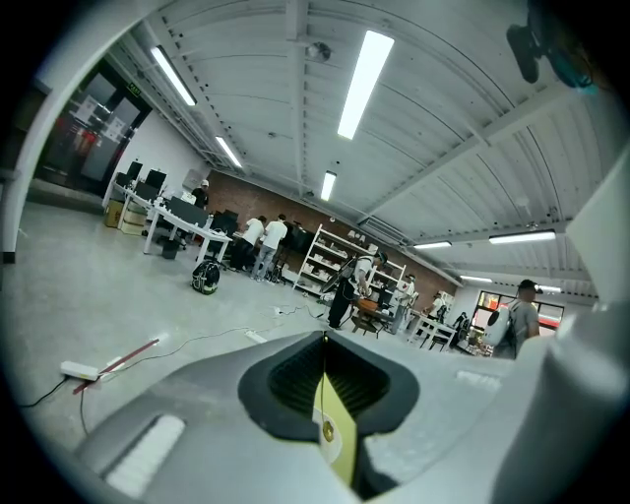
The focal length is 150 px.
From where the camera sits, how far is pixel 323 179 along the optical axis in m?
3.35

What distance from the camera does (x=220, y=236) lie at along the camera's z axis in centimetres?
192.7

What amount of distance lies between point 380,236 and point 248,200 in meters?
4.26

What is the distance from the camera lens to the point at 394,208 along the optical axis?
313.4cm

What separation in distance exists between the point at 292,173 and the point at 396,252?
12.627ft

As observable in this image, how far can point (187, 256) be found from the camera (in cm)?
239.7

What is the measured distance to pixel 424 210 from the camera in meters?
2.61

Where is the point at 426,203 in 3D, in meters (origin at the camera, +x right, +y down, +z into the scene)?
(2.060, -0.998, 2.380)

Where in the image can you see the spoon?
(328, 429)

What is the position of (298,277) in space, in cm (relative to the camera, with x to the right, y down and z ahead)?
(-51.9, 57.1, 386.1)

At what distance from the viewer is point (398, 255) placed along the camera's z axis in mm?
4387

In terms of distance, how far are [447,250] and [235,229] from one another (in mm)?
5637

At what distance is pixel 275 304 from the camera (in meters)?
2.40

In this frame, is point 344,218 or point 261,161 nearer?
point 261,161

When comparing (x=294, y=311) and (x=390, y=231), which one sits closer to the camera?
(x=294, y=311)

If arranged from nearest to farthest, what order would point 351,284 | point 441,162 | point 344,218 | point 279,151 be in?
point 441,162, point 351,284, point 279,151, point 344,218

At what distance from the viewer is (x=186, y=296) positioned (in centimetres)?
132.4

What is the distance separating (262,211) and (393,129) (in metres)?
3.96
